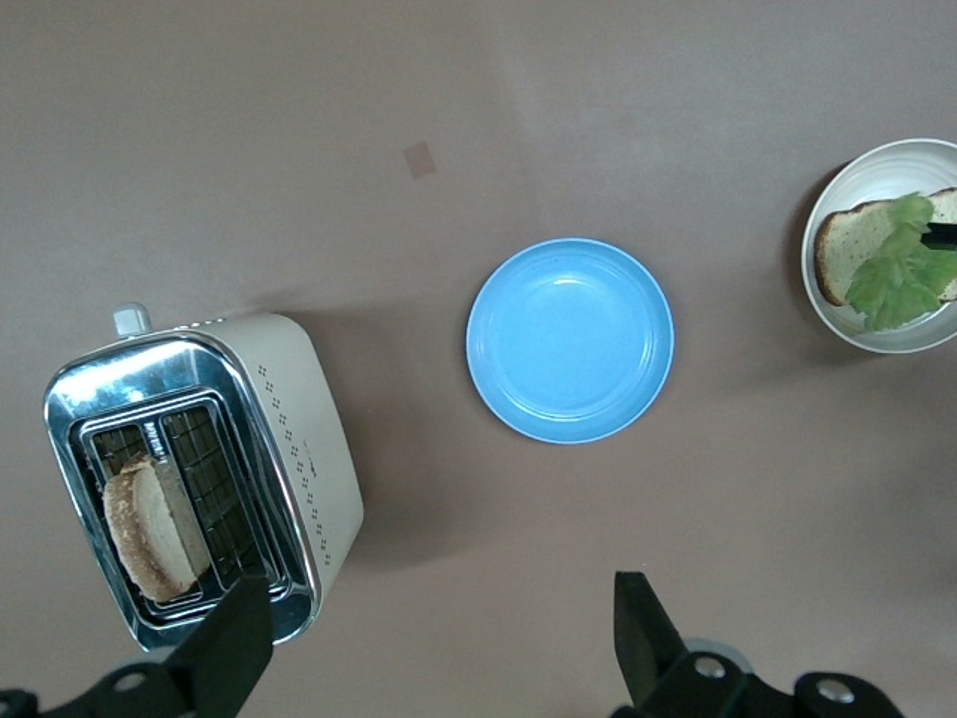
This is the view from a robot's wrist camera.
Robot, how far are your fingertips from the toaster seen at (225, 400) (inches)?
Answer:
11.7 inches
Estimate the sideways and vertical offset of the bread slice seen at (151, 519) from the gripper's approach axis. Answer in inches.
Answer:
Left by 8.4 inches, then down by 2.4 inches
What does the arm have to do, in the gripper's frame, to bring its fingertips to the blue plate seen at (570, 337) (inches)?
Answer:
Right by 3.7 inches, then up by 2.1 inches, then forward by 16.1 inches
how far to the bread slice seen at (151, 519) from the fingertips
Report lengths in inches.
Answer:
12.2 inches
